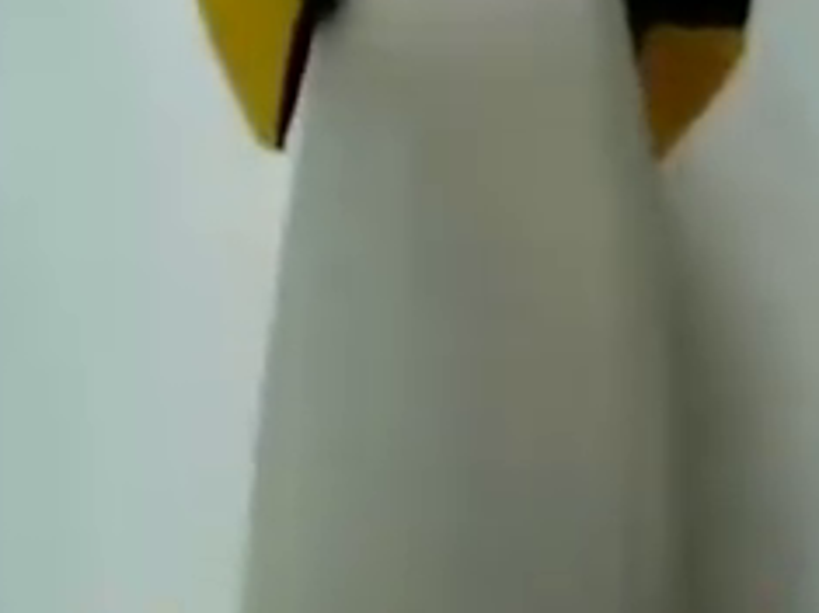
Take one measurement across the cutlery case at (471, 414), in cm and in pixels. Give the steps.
Real size ≈ 5.6 cm
Edge pixels: (263, 394), (669, 433)
Apparent size = √((669 - 263)² + (433 - 394)²) = 408 px
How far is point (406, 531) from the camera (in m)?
0.086
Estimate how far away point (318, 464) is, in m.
0.093
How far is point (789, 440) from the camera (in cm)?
13.7
